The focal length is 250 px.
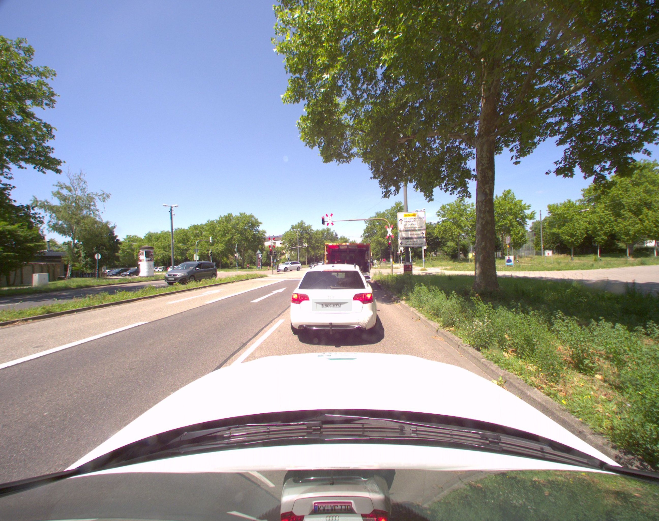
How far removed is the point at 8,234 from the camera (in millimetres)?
20567

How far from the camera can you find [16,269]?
22735 mm

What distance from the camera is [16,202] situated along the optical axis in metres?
13.0

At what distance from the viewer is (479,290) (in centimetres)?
774

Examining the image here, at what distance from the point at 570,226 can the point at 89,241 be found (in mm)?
68137

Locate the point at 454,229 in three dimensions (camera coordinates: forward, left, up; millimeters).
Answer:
(48502, -23629, 5729)

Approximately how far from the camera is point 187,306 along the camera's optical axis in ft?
28.3

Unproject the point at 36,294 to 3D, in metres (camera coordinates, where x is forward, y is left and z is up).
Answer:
(13.88, 16.75, -1.95)

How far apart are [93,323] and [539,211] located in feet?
194

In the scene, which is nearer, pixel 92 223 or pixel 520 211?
pixel 92 223

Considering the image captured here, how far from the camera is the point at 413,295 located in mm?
7431

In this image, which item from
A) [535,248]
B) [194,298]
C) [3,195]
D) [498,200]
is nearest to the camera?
[194,298]

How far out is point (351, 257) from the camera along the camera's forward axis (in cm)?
1518

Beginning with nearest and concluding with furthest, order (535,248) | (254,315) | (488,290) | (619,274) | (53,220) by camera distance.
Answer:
(254,315), (488,290), (619,274), (53,220), (535,248)

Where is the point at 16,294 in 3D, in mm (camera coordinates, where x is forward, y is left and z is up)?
(13149, 16944, -1849)

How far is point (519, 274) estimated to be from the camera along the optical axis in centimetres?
1820

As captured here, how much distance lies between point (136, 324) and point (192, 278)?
13.4 m

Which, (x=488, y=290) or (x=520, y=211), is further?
(x=520, y=211)

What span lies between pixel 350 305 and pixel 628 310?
243 inches

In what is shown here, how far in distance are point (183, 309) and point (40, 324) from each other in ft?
10.5

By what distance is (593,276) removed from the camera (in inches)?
582

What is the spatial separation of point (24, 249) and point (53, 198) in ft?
38.1

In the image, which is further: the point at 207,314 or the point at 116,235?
the point at 116,235
